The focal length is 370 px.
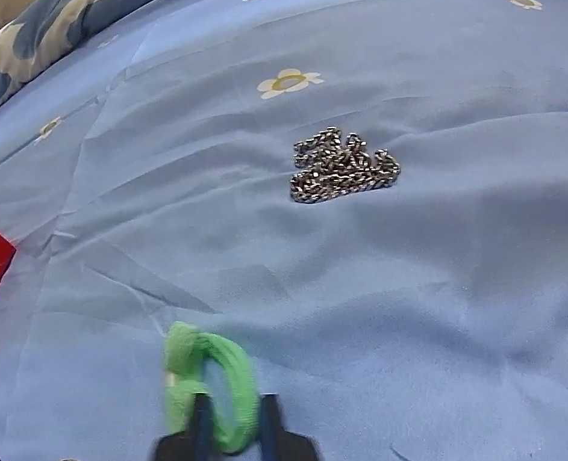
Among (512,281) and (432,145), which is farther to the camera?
(432,145)

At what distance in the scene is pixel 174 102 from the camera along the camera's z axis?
0.294 m

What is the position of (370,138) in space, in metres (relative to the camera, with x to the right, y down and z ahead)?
(0.048, -0.052, 0.197)

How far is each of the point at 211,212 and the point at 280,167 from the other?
4.5cm

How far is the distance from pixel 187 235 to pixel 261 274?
0.054 metres

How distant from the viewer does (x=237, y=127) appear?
0.240 meters

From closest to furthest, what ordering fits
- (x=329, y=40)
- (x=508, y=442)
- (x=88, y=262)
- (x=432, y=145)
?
(x=508, y=442) → (x=432, y=145) → (x=88, y=262) → (x=329, y=40)

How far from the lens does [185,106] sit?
0.925ft

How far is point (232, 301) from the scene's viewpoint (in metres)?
0.151

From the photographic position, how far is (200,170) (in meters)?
0.222

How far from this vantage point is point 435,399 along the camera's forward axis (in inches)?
4.05

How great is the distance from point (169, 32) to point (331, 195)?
42.8 centimetres

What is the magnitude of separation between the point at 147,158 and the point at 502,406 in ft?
0.827

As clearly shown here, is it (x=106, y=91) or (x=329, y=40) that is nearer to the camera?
(x=329, y=40)

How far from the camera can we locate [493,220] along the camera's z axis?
0.135 m

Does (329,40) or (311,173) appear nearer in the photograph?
(311,173)

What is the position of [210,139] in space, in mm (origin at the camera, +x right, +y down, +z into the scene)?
(-47, -62, 240)

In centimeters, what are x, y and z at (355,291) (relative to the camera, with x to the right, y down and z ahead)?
(2.7, 2.2, 13.7)

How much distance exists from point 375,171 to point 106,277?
0.501 feet

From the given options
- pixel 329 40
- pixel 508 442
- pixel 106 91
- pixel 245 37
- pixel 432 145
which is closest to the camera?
pixel 508 442

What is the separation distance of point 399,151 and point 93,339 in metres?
0.182

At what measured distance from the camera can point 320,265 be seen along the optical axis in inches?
5.92

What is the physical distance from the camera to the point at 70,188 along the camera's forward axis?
0.267 m
